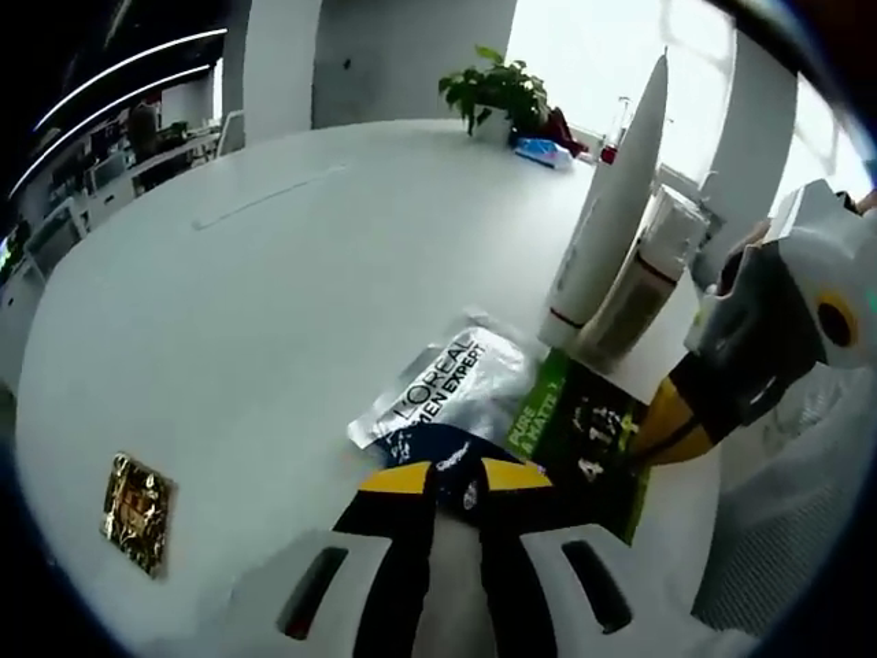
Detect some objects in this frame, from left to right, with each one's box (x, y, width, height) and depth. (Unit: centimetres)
- green potted plant: [438, 45, 111, 98]; 67.6 cm
- green and black packet: [506, 350, 142, 193]; 14.5 cm
- white squeeze tube: [539, 53, 128, 295]; 12.1 cm

